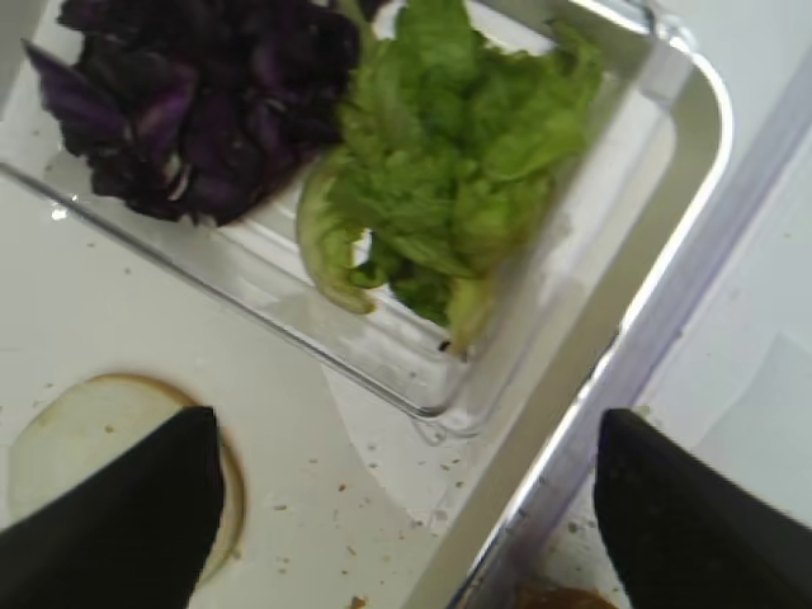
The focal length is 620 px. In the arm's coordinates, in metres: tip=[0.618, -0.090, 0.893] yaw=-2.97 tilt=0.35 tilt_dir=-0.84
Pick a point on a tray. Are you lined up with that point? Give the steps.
Tray: at (246, 265)
Where the gripper would land: (464, 348)
Error right in the picture ≈ -0.085 m
Error up in the picture ≈ 0.029 m
Picture right, in the arm's axes = (cos(yaw), sin(yaw)) = (cos(-2.97), sin(-2.97)) = (-0.985, -0.171)
Picture up, in the arm's axes = (-sin(yaw), cos(yaw)) = (0.171, -0.985)
Move = error right × picture right + error up × picture up = -0.085 × (-0.985, -0.171) + 0.029 × (0.171, -0.985) = (0.089, -0.014) m
New position = tip + move = (0.618, -0.090) + (0.089, -0.014) = (0.707, -0.104) m
Distance to move = √(0.089² + (-0.014)²) = 0.090 m
Lined up (within 0.02 m)? 0.090 ≥ 0.02, so no
